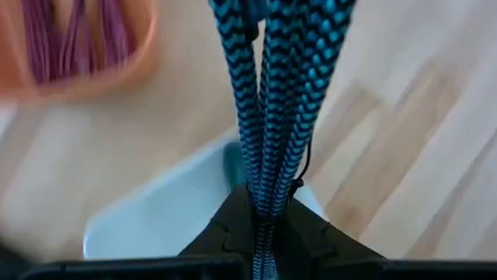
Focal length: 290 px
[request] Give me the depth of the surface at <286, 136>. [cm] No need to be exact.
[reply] 7 cm.
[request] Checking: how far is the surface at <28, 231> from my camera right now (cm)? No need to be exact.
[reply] 24 cm.
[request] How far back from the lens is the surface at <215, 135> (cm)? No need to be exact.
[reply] 25 cm.
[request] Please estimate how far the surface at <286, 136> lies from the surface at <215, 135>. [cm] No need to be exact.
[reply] 18 cm.
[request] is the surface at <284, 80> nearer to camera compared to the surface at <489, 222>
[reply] Yes.
